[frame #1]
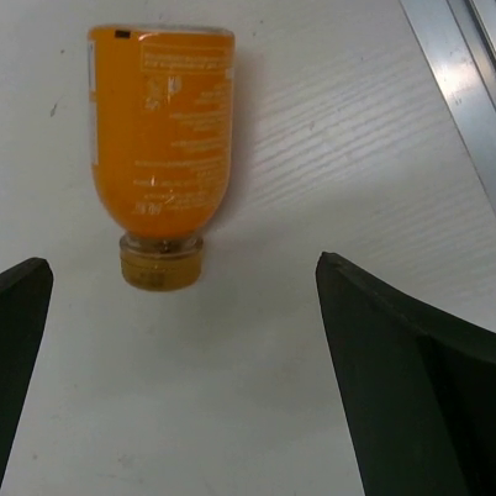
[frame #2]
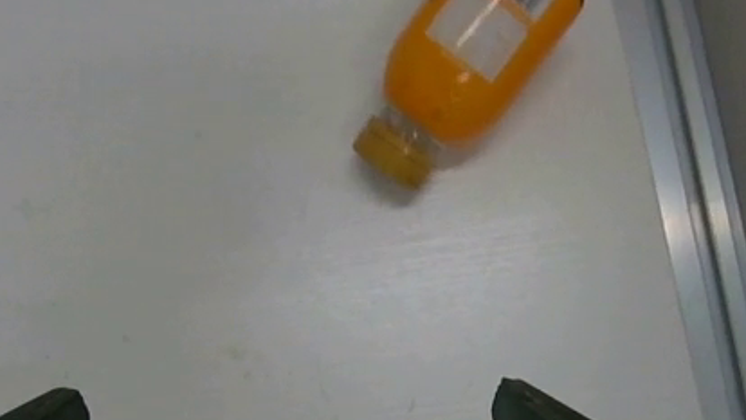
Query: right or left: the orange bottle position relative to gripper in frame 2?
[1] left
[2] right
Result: 2
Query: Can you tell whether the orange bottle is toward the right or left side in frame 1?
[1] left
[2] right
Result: 1
